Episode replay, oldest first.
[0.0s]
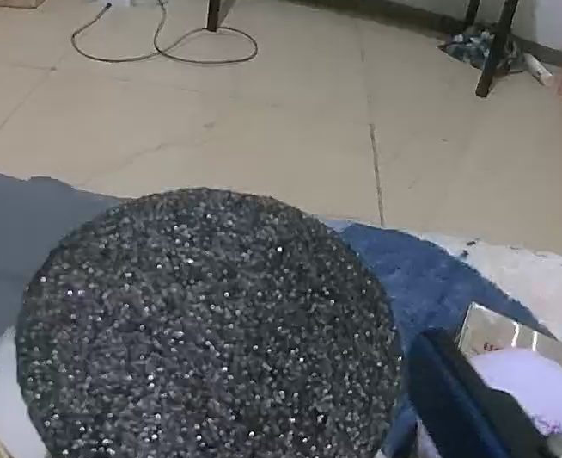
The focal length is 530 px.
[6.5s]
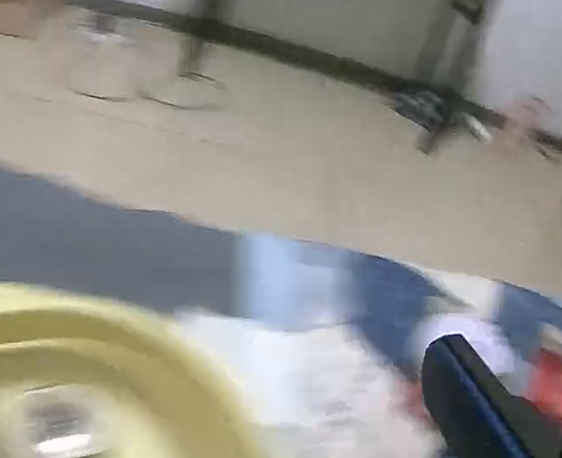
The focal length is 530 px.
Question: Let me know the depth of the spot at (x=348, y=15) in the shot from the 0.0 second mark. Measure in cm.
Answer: 175.7 cm

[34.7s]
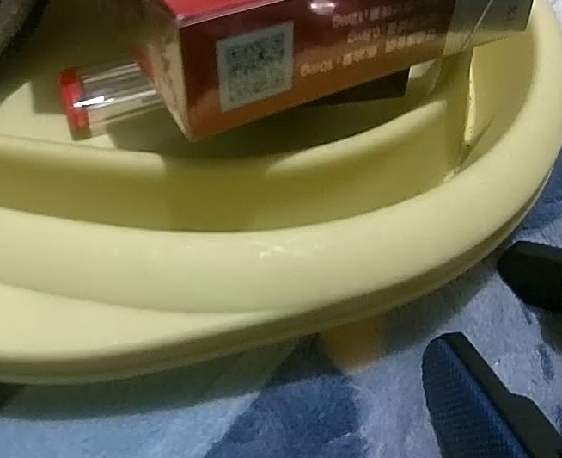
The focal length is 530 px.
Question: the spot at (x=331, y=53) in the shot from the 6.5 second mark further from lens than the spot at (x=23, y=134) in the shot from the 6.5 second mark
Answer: Yes

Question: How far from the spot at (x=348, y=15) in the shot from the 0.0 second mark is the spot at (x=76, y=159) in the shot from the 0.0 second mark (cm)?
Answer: 118.3 cm

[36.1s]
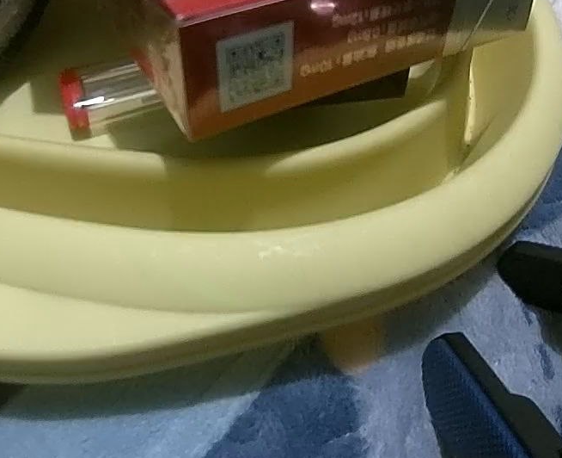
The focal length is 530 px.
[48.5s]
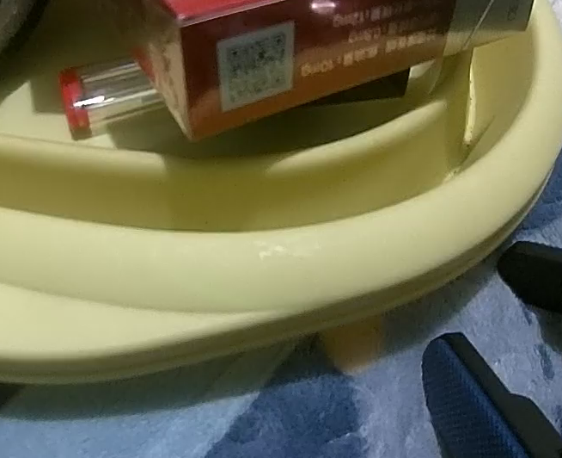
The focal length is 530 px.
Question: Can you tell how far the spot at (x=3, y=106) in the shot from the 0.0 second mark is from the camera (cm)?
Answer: 105.9 cm

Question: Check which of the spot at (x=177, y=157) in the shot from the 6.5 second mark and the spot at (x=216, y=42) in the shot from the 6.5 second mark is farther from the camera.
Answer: The spot at (x=216, y=42) in the shot from the 6.5 second mark

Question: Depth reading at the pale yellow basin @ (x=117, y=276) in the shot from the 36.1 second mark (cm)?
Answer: 7.3 cm

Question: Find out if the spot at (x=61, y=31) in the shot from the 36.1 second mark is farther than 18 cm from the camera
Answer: No

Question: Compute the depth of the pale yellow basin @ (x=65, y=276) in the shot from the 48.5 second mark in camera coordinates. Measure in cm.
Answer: 7.1 cm

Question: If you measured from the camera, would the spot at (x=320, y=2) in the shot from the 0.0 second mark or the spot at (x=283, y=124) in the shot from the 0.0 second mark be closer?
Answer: The spot at (x=283, y=124) in the shot from the 0.0 second mark

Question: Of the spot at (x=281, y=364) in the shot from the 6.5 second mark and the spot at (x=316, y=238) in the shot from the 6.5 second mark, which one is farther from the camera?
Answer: The spot at (x=316, y=238) in the shot from the 6.5 second mark

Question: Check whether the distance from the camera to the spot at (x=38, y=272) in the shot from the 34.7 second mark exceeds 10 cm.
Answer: No

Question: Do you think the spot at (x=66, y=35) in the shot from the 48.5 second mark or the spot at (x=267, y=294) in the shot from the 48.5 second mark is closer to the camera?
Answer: The spot at (x=267, y=294) in the shot from the 48.5 second mark

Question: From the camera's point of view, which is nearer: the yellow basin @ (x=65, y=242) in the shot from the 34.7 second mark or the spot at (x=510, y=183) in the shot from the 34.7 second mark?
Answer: The yellow basin @ (x=65, y=242) in the shot from the 34.7 second mark

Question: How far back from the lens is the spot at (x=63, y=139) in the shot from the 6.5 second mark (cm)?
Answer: 121.0 cm

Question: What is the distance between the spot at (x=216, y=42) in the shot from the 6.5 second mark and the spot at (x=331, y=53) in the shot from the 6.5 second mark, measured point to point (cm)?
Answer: 46.0 cm

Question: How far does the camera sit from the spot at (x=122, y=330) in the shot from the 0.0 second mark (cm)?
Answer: 9.7 cm

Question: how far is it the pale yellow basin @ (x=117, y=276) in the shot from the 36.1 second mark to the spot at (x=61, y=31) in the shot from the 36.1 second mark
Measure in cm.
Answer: 10.7 cm

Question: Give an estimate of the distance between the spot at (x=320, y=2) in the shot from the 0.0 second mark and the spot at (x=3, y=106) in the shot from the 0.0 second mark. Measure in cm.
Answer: 119.4 cm

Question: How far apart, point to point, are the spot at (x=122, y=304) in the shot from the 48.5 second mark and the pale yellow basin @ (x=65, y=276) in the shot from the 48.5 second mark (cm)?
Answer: 0.9 cm

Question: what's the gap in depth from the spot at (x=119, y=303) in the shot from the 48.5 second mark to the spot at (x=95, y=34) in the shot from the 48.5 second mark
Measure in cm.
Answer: 7.1 cm

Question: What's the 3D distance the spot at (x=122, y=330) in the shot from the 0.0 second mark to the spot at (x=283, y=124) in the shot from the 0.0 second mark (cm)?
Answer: 113.3 cm

